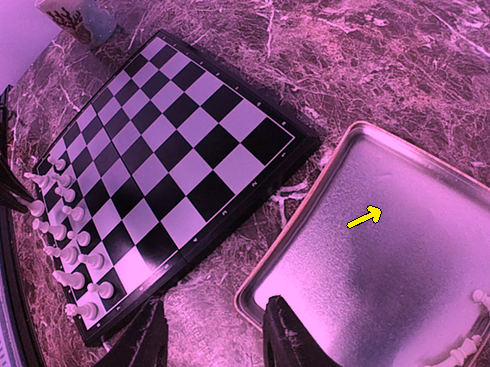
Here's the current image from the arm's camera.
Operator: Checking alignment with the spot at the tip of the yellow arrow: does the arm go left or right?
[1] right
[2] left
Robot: 1
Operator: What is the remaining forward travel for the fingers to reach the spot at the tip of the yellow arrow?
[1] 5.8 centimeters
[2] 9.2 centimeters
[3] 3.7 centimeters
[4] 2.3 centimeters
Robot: 2
